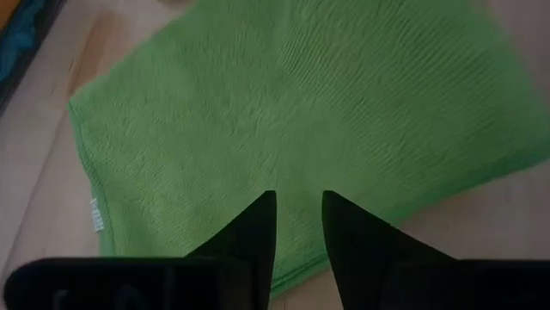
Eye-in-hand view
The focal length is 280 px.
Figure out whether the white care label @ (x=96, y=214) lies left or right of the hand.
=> left
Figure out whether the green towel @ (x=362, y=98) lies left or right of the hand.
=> right
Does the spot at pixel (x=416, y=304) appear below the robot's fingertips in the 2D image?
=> yes
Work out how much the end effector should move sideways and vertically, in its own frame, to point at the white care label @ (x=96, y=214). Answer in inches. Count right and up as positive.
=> -5.0, -1.6
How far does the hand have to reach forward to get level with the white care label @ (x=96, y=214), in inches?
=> 2.3
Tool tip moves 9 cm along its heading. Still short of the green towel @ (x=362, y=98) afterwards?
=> no
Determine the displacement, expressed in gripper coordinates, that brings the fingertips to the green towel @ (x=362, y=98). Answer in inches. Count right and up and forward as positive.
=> 1.4, 1.3, 2.2
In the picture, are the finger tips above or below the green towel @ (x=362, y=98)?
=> below
